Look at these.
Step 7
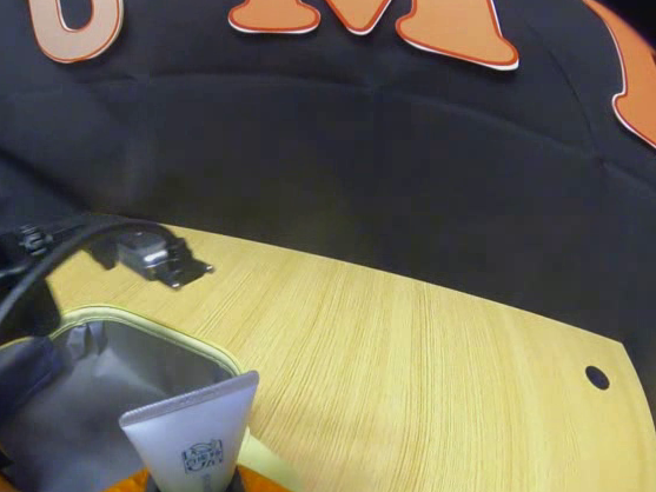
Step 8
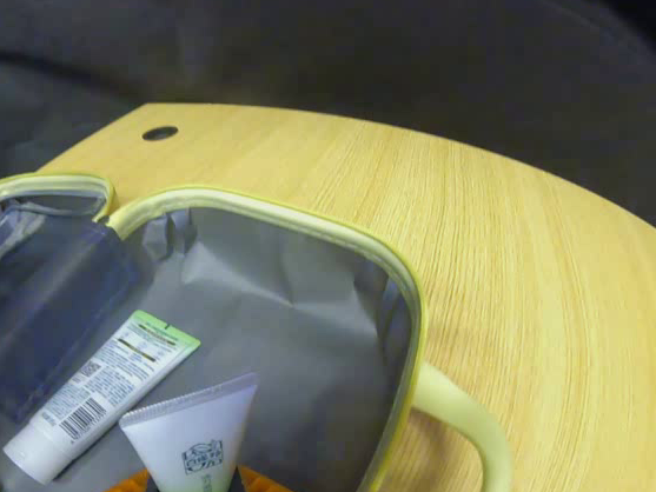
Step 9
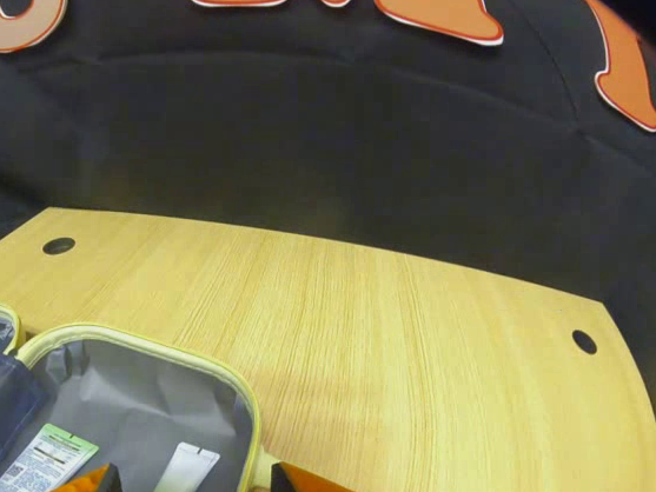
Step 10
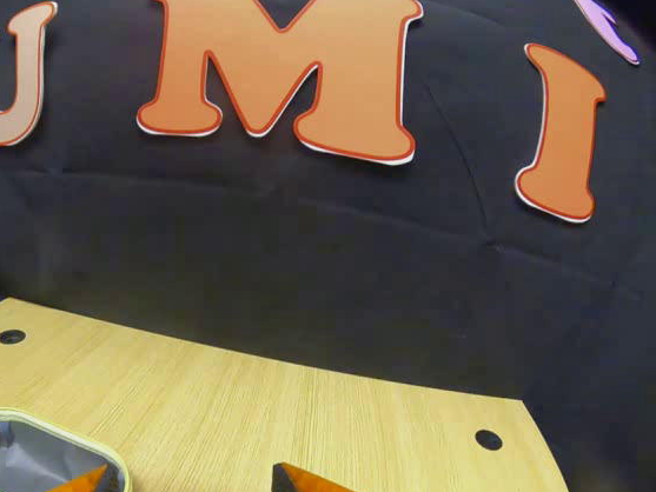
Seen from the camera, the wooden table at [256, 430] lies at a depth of 462mm.
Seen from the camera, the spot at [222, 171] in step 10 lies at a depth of 533mm.
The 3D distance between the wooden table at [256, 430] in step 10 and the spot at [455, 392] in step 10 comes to 424mm.
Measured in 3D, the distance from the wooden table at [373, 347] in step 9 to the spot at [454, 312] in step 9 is 162mm.
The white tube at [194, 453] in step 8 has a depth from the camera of 95mm.
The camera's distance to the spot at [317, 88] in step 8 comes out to 524mm.
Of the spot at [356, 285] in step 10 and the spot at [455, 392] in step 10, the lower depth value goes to the spot at [356, 285] in step 10.
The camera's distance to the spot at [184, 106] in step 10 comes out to 500mm.
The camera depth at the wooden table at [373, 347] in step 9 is 447mm.
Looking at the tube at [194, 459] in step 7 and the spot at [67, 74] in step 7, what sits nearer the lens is the tube at [194, 459] in step 7.
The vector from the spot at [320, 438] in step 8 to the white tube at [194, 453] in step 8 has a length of 121mm.
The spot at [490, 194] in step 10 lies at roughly 528mm from the camera.
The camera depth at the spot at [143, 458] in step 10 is 347mm.
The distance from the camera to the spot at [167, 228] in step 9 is 590mm.
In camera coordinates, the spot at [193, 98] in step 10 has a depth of 496mm.
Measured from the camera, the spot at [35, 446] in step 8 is 140mm away.
